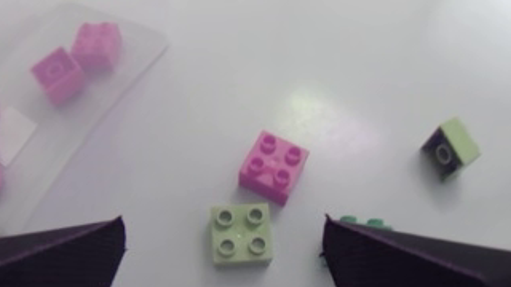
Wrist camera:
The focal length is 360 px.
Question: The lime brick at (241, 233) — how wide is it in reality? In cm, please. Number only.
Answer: 3.1

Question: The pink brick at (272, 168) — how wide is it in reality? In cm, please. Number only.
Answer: 3.1

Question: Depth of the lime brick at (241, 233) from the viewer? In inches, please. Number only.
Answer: 7.4

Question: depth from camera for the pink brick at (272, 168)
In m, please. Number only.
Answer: 0.205

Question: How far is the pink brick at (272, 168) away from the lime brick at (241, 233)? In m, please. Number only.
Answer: 0.042

